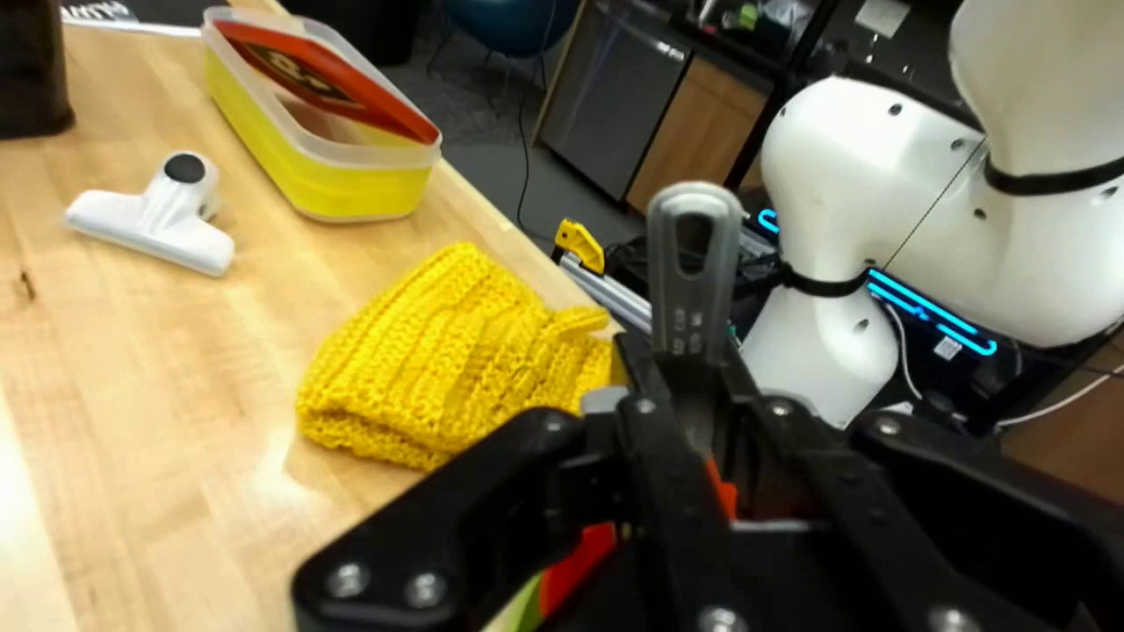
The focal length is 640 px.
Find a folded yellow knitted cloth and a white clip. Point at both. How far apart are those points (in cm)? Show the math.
Folded yellow knitted cloth: pixel (457, 369), depth ≈ 34.3 cm
White clip: pixel (159, 214), depth ≈ 37.6 cm
Offset in the image plane ≈ 19.9 cm
Depth offset = 37.6 - 34.3 = 3.3 cm
Total distance = sqrt(offset in the image plane^2 + depth offset^2) = sqrt(19.9^2 + 3.3^2) = 20.2 cm
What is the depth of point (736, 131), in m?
2.62
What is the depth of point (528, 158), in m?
3.24
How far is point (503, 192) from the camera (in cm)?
286.0
